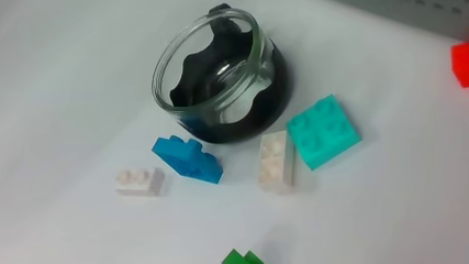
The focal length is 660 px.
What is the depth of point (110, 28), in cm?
57.0
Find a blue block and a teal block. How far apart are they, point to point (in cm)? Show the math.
Blue block: at (187, 157), depth ~ 38.3 cm
Teal block: at (324, 132), depth ~ 35.7 cm
Offset in the image plane ~ 7.5 cm
Depth offset = 38.3 - 35.7 = 2.6 cm
Straight-line distance = sqrt(offset in the image plane**2 + depth offset**2) = sqrt(7.5**2 + 2.6**2) = 7.9 cm
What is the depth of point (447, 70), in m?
0.344
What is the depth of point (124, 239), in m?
0.415
